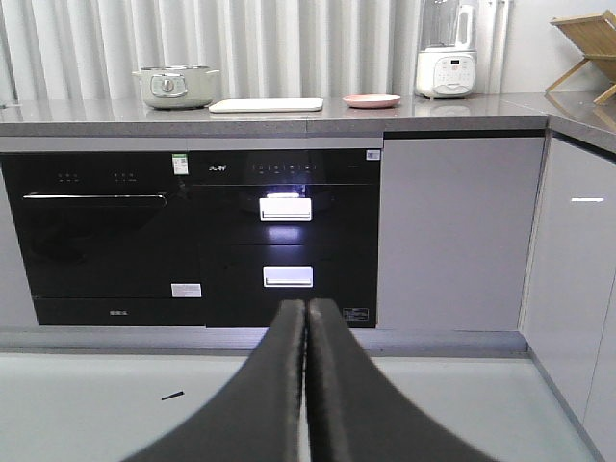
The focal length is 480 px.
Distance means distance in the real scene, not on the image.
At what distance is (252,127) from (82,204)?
1.988ft

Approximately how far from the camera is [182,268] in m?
1.592

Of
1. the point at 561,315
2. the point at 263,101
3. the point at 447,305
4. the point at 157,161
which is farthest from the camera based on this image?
the point at 263,101

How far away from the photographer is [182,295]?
1.631 m

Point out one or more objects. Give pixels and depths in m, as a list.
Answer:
- wooden rack (587, 43): 1.718 m

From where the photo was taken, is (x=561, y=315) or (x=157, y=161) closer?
(x=561, y=315)

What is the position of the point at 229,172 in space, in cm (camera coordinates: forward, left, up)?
(146.7, 24.0, 13.7)

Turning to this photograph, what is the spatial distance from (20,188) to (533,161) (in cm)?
156.5

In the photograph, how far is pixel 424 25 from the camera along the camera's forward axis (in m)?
1.900

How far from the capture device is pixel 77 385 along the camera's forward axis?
5.150 feet

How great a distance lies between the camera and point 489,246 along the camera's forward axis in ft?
4.950

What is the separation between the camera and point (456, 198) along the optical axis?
1.457 meters

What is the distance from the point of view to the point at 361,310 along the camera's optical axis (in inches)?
63.83

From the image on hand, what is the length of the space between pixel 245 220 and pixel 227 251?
12.8 cm

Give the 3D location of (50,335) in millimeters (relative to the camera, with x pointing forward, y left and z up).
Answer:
(1722, 919, -422)

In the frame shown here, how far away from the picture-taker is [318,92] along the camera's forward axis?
6.583 feet

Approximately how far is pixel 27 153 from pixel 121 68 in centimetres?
71.9

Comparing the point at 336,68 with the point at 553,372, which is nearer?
the point at 553,372
